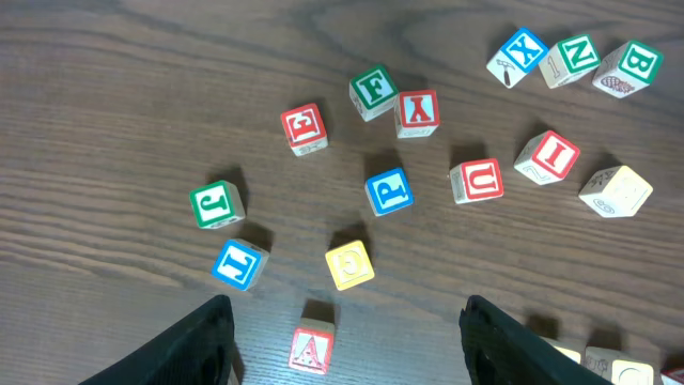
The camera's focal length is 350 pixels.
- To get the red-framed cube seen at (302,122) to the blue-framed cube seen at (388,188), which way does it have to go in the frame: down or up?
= down
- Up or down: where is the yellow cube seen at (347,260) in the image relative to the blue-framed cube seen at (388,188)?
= down
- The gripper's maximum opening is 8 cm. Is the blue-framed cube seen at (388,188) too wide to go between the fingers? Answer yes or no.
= no
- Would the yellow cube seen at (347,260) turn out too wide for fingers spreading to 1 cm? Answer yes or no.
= yes
